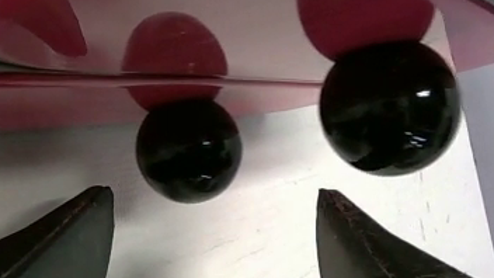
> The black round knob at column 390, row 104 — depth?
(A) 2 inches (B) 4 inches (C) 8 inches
B
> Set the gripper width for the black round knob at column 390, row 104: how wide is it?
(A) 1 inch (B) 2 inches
A
